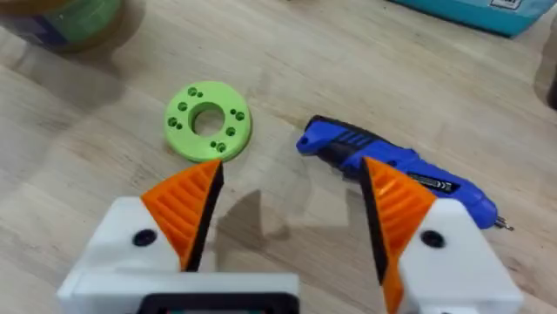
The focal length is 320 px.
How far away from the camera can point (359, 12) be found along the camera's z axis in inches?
15.47

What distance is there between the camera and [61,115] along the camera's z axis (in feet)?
1.121

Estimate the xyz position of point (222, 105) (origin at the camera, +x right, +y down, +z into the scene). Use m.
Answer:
(-0.062, -0.048, 0.331)

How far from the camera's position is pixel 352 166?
312 mm

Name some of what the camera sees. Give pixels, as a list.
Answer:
- blue screwdriver (396, 166)
- green ring (207, 121)

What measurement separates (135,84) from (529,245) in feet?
1.495

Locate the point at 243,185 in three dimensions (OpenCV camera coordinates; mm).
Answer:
(-41, 34, 332)

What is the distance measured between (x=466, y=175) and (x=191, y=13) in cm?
36.6

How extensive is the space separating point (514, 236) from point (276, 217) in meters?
0.250

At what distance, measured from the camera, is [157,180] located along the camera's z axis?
0.329 m

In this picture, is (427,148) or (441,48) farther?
(441,48)

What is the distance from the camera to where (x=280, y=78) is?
365mm

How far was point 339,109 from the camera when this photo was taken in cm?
35.9

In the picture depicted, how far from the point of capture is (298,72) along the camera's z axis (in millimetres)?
368

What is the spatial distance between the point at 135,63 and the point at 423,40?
1.119 ft

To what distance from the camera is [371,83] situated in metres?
0.369

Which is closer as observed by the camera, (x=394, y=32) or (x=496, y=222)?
(x=496, y=222)

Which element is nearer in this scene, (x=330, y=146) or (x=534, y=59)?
(x=330, y=146)
